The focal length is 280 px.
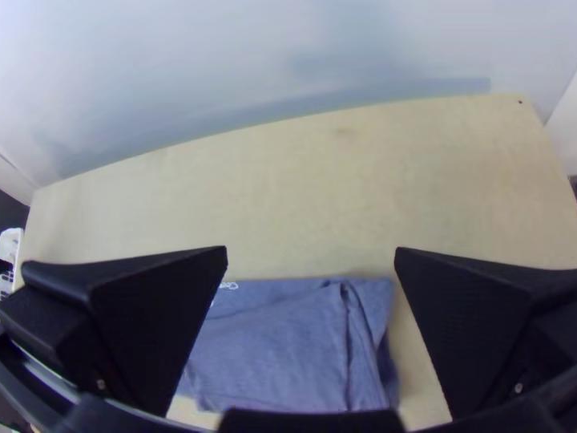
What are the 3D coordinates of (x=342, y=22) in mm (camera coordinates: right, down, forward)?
(77, -291, 334)

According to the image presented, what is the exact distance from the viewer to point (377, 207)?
0.299 metres

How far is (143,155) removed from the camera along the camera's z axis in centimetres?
44.2

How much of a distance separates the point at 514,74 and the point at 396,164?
16.20 inches

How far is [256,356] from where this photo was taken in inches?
10.31

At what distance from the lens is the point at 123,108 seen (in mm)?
487

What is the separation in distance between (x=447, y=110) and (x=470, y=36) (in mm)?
182

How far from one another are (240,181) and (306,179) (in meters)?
0.091

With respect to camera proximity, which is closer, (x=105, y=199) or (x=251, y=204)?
(x=251, y=204)

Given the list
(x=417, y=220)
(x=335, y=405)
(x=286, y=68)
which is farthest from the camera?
(x=286, y=68)

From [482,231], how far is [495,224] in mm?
20

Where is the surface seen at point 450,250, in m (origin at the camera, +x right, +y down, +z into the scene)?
(0.172, 0.041, 0.258)

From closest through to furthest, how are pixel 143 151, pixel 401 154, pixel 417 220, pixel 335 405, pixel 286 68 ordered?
pixel 335 405 → pixel 417 220 → pixel 401 154 → pixel 286 68 → pixel 143 151

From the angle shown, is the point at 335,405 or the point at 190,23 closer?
the point at 335,405

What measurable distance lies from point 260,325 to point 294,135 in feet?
0.807

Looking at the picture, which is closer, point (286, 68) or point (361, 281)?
point (361, 281)

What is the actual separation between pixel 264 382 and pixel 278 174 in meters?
0.250

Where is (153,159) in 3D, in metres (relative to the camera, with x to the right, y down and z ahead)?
(-0.237, -0.093, 0.431)

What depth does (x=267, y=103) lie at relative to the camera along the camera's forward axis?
50.5 cm

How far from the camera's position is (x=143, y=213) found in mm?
392

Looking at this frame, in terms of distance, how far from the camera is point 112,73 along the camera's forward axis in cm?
39.5

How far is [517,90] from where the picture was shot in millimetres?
407

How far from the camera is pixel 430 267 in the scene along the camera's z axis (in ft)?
0.262
